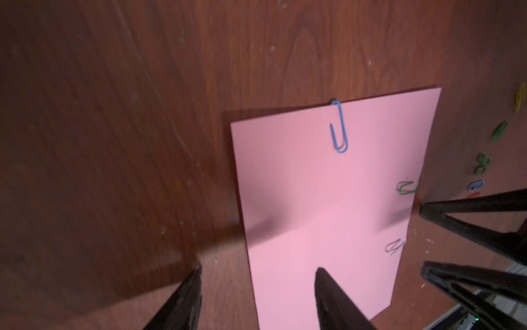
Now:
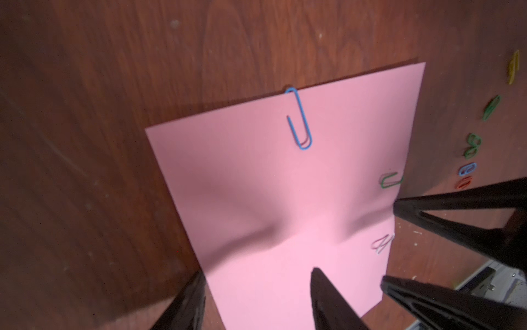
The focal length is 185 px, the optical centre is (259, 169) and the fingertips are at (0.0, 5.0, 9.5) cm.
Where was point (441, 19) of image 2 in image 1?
[461, 54]
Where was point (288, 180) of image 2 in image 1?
[324, 178]
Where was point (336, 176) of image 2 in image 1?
[363, 179]
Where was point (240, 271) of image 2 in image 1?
[278, 253]
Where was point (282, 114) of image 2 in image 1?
[327, 121]
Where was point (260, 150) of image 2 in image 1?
[307, 150]
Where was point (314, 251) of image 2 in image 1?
[337, 246]
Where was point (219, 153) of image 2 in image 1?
[278, 149]
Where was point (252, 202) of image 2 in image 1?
[296, 193]
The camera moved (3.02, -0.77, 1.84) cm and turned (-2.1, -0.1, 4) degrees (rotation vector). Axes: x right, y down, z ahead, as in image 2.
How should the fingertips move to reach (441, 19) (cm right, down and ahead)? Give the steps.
Same point in image 1: (461, 54)
Lens distortion: small
With the camera's turn undone = (461, 54) rotated by (2.1, 0.1, -4) degrees = (458, 30)
Shift in x = 458 - 441 = 17 px
Pixels from centre = 458 - 259 = 199 px
Depth = (focal length * move right - pixels from centre * move ahead) / shift = (185 * 3.02 - 199 * 1.84) / 17 = (558.7 - 366.16) / 17 = 192.54 / 17 = 11.3 cm
Right of the camera ~ 11.1 cm
Down from the camera ~ -8.6 cm
From the fingertips = (right, down, depth) - fingertips = (11.1, -8.6, 11.3) - (0.0, 5.0, 9.5) = (11.1, -13.6, 1.8) cm
If I closed now, would that point be between the fingertips? no
